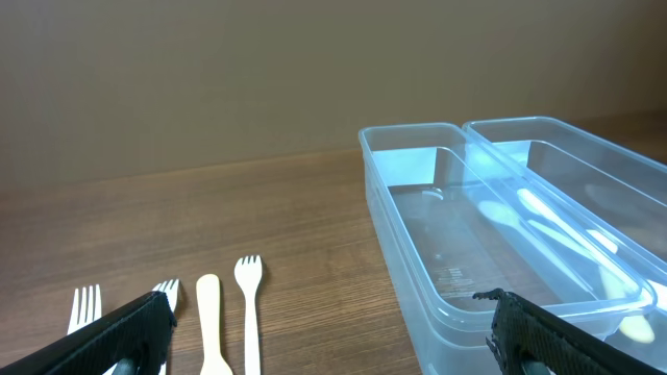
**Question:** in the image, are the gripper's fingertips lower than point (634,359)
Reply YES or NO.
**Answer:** NO.

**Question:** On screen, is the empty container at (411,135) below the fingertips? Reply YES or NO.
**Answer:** NO.

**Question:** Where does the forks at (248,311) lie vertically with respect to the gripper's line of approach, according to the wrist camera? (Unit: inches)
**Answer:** Move 6.6 inches down.

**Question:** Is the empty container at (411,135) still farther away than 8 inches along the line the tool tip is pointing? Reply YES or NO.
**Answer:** YES

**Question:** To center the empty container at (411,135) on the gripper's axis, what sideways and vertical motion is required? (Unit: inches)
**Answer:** Shift 4.1 inches to the right and 2.5 inches down.

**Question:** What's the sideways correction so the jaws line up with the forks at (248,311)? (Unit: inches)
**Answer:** Close to 3.1 inches to the left.

